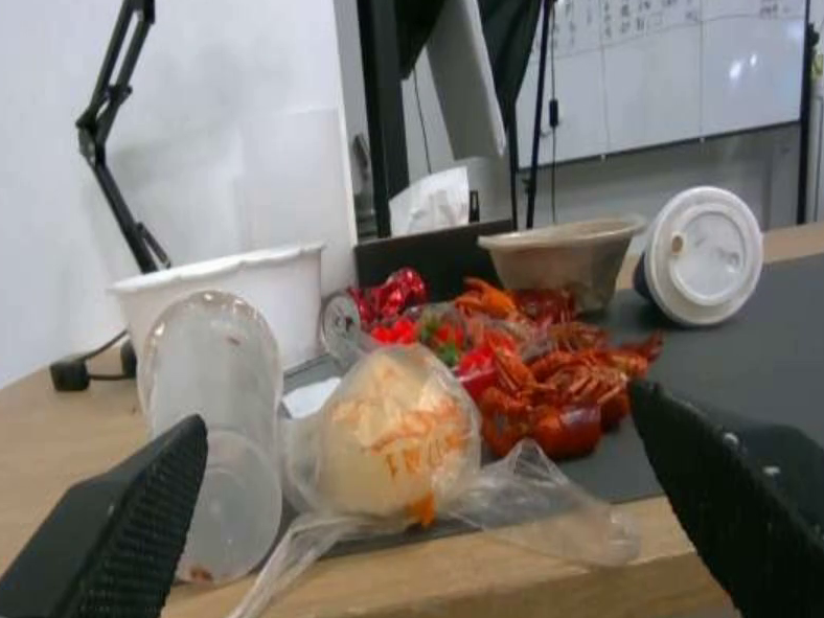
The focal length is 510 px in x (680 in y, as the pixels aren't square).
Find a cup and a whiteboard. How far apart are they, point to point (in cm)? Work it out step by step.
Cup: at (209, 362), depth ≈ 25.9 cm
Whiteboard: at (651, 64), depth ≈ 247.5 cm
Gap across the image ≈ 184.3 cm
Depth gap = 247.5 - 25.9 = 221.6 cm
Straight-line distance = sqrt(gap across the image^2 + depth gap^2) = sqrt(184.3^2 + 221.6^2) = 288.2 cm
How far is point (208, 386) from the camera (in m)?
0.238
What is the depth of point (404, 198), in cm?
78.5
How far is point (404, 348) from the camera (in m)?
0.267
